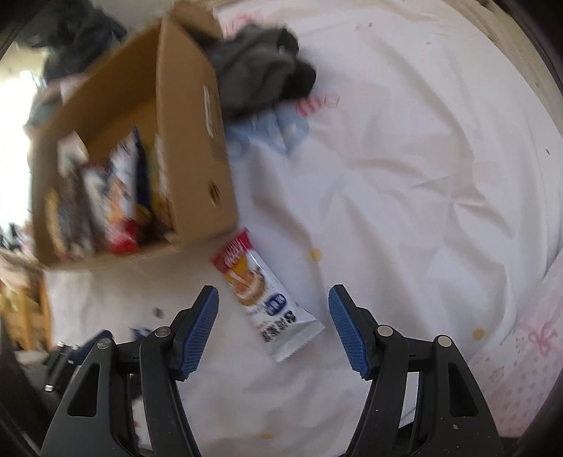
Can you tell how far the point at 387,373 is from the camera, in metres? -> 0.051 metres
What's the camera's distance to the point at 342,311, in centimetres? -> 9.3 centimetres
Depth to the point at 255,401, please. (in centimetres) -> 14.4 centimetres
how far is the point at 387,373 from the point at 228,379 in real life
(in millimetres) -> 156 millimetres
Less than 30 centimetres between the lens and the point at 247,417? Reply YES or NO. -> YES
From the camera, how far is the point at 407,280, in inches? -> 5.3 inches
